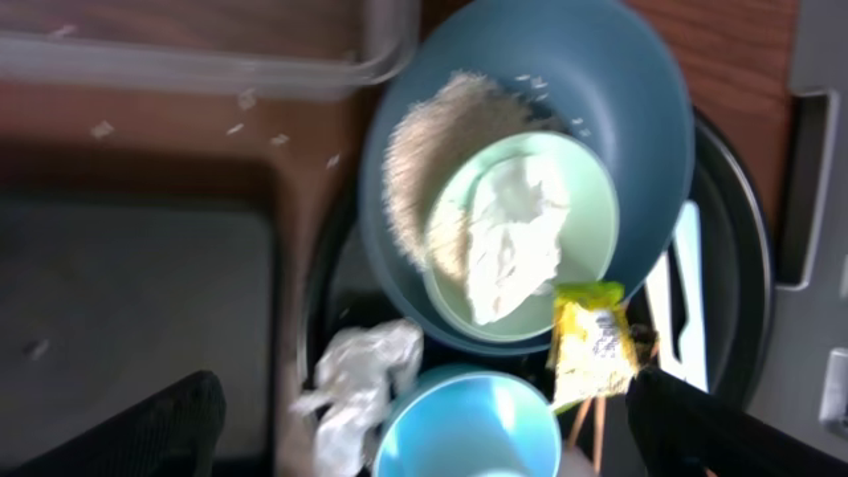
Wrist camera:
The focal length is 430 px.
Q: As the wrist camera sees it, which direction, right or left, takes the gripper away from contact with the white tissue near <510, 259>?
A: left
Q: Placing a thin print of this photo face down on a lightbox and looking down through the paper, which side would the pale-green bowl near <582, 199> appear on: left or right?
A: left
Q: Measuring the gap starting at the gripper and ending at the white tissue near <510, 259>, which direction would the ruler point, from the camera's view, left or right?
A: right
